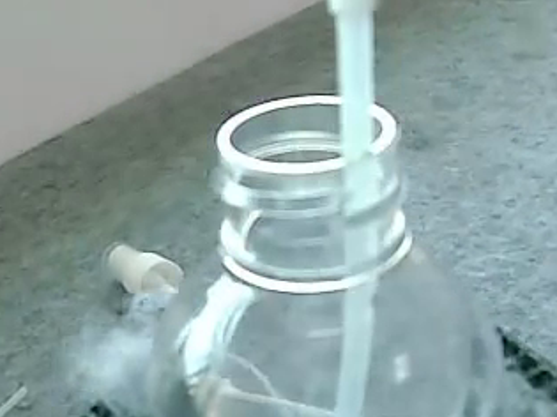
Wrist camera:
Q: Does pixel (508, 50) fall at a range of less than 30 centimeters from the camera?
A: No
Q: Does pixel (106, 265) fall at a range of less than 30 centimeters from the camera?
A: No
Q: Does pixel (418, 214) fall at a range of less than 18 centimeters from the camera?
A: No
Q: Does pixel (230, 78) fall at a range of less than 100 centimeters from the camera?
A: Yes
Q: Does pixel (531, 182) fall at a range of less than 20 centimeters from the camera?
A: No
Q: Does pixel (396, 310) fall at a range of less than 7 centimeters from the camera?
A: No
